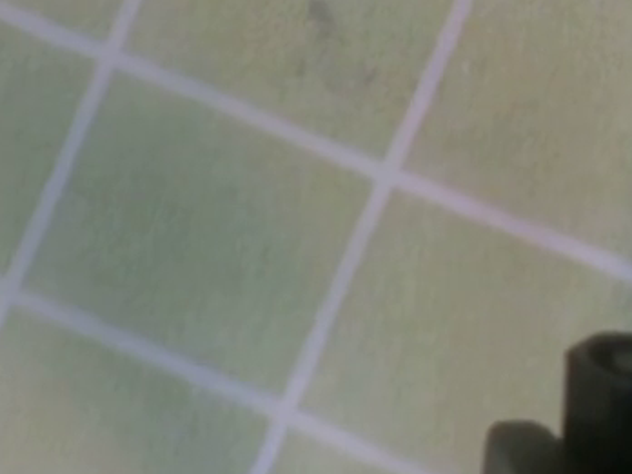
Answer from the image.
Need depth of the surface at x=327, y=227 from the camera. I need it in metres. No need to be exact.
Roughly 0.18 meters.
How much distance lies between the surface at x=596, y=209 and the surface at x=137, y=142, point to point (metres)? No need to be exact.
Roughly 0.07 meters.
distance camera the surface at x=420, y=427
I need it in metres. No need to be exact.
Roughly 0.17 meters.
Estimate how far from the lens the surface at x=109, y=80 is. I need it in metres. No need to be exact.
Roughly 0.18 meters.
